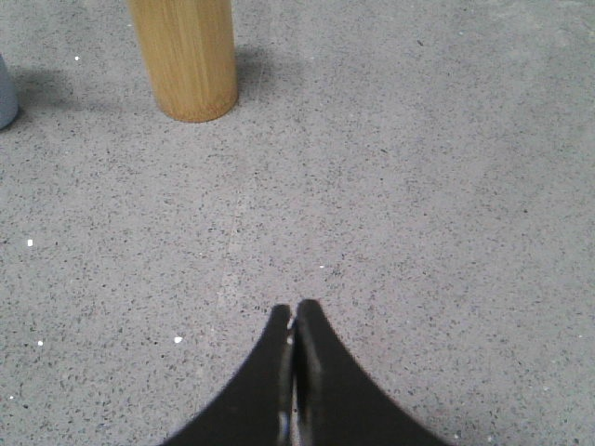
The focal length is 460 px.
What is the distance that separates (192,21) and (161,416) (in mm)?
270

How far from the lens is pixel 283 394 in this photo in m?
0.077

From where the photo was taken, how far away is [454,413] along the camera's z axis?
281mm

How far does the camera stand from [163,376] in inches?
11.36

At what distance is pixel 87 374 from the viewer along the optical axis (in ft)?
0.944

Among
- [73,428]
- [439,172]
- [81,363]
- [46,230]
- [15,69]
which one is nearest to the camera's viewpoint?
[73,428]

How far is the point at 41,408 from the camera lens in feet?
0.903

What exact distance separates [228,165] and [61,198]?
0.439ft

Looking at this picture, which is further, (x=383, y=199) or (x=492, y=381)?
(x=383, y=199)

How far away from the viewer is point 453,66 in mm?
487

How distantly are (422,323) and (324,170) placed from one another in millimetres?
151

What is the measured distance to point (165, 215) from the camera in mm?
361

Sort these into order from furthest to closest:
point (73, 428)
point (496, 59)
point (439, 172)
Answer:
point (496, 59)
point (439, 172)
point (73, 428)

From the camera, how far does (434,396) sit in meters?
0.287

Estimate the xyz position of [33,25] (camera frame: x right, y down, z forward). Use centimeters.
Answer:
(-28.5, -20.3, 50.3)

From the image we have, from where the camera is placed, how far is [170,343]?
0.301 meters

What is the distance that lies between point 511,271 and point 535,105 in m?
0.202

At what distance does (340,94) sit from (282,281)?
8.46 inches

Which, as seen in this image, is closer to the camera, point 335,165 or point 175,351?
point 175,351

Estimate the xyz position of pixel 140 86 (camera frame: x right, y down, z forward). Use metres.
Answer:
(-0.150, -0.122, 0.449)

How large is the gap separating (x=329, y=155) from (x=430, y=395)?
209 millimetres

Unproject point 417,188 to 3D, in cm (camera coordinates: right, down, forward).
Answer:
(10.4, -2.0, 38.6)
